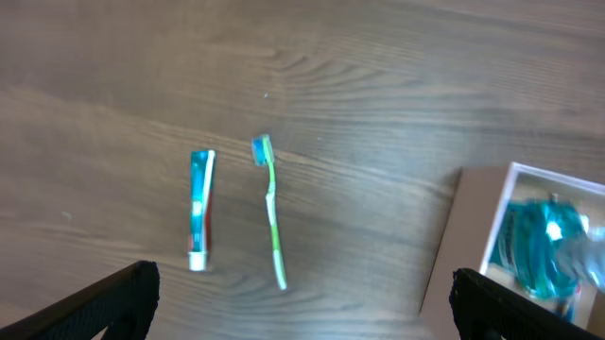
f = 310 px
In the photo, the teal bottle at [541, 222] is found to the right of the gripper.
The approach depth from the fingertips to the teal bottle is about 12.4 cm.
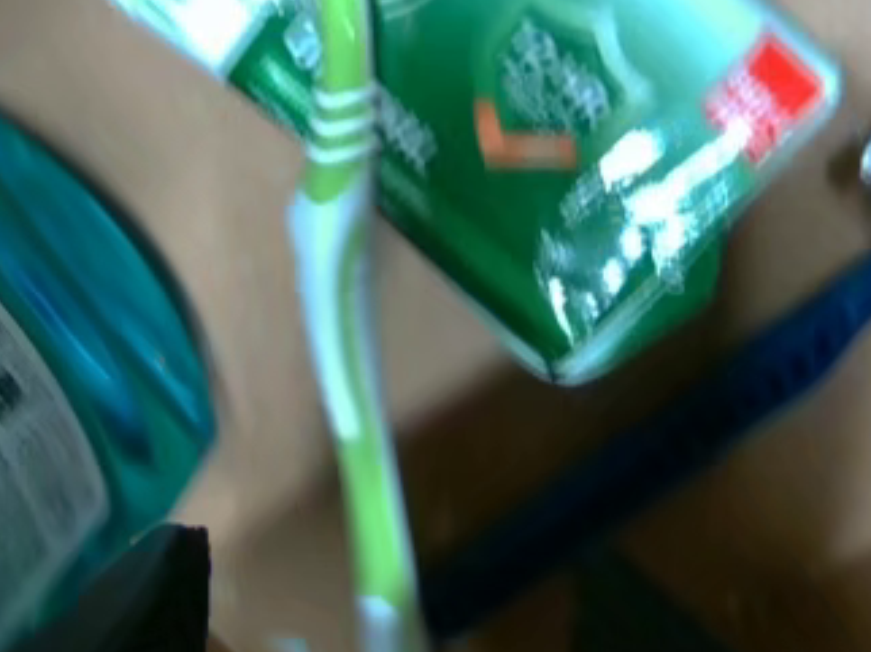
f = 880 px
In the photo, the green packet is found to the right of the gripper.
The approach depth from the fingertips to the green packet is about 3.4 cm.
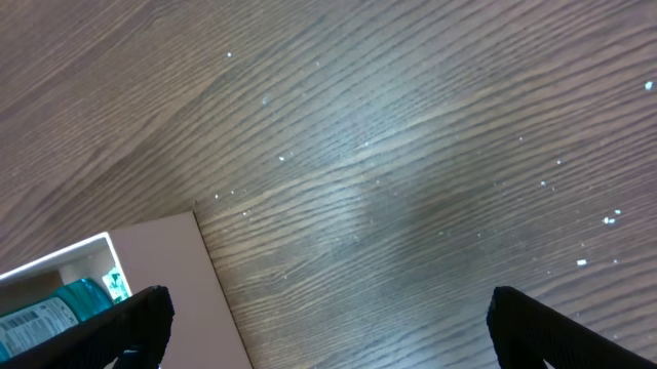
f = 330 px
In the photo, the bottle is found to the left of the gripper.
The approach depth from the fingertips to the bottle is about 14.1 cm.
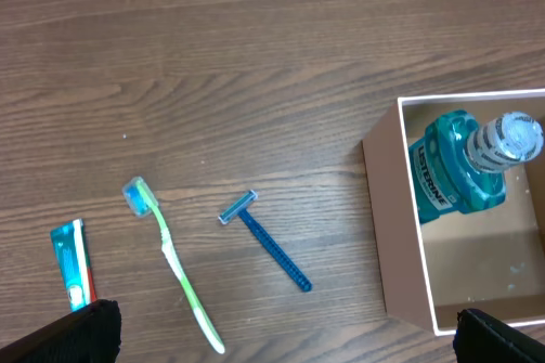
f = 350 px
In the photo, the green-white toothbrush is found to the left of the gripper.
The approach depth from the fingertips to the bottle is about 15.9 cm.
